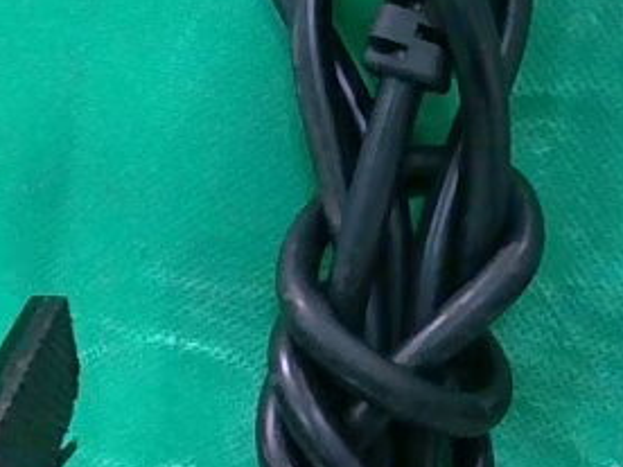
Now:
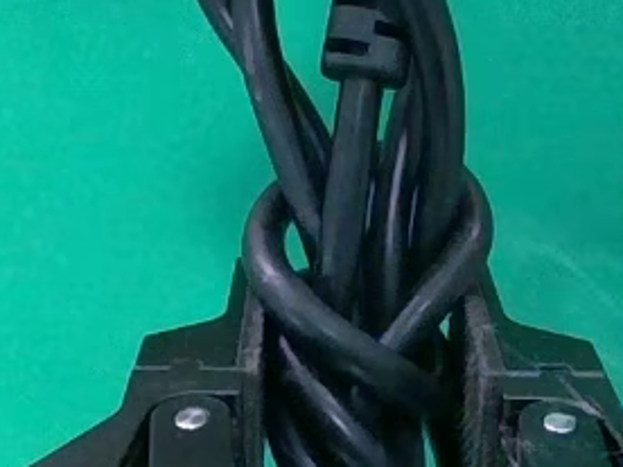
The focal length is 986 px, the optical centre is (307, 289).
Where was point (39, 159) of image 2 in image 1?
out of view
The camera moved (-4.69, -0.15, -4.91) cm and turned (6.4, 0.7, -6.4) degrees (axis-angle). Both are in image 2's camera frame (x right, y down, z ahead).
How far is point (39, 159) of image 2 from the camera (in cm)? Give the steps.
Same point in image 1: out of view, so can't triangulate
Estimated depth ≈ 24.9 cm
